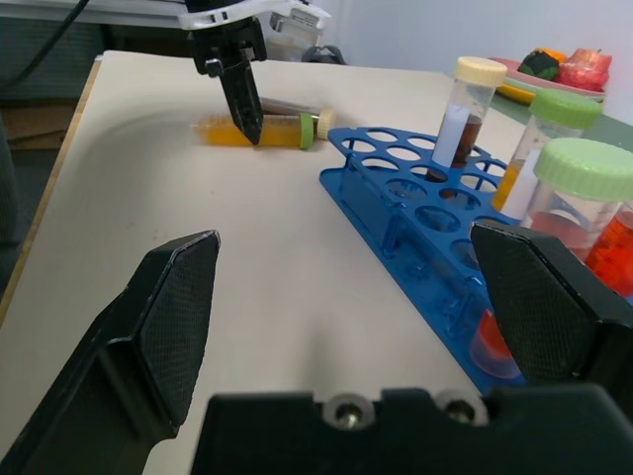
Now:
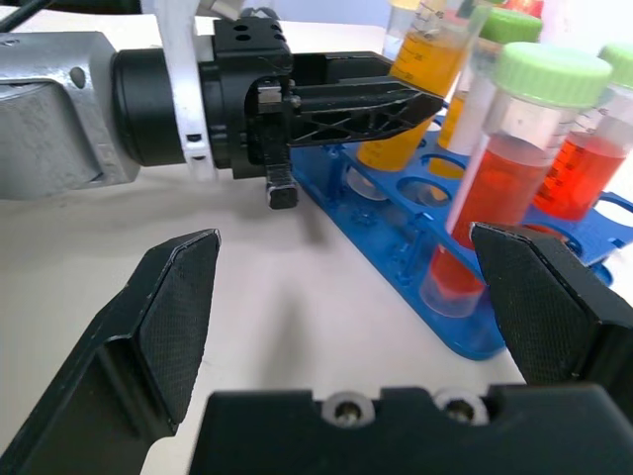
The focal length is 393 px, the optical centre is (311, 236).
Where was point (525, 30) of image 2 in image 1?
[584, 114]
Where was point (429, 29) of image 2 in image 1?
[485, 113]
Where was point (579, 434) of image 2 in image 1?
on the gripper
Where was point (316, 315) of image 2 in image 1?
[366, 358]
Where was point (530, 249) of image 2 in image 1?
on the gripper
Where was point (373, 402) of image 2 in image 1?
on the gripper
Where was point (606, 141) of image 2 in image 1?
out of view
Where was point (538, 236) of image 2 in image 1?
on the gripper
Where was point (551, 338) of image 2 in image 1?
on the gripper
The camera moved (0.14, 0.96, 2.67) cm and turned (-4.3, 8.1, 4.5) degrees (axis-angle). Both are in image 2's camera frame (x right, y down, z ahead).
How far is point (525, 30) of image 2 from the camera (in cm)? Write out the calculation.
Match in image 1: (584, 114)
Lens distortion: small
With the camera's turn undone = (584, 114) rotated by (4.3, -8.1, -4.5) degrees = (504, 74)
Parallax in y = 74 - 30 = 44 px
Pixels from centre = 74 - 236 = -162 px
Depth = (focal length × move down - pixels from centre × move ahead) / parallax = (393 × 0.96 - (-162) × 2.67) / 44 = (377.28 - (-432.54)) / 44 = 809.82 / 44 = 18.4 cm
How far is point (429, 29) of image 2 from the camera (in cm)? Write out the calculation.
Match in image 1: (485, 113)
Lens distortion: small
With the camera's turn undone = (485, 113) rotated by (4.3, -8.1, -4.5) degrees = (415, 76)
Parallax in y = 76 - 29 = 47 px
Pixels from centre = 76 - 236 = -160 px
Depth = (focal length × move down - pixels from centre × move ahead) / parallax = (393 × 0.96 - (-160) × 2.67) / 47 = (377.28 - (-427.2)) / 47 = 804.48 / 47 = 17.1 cm
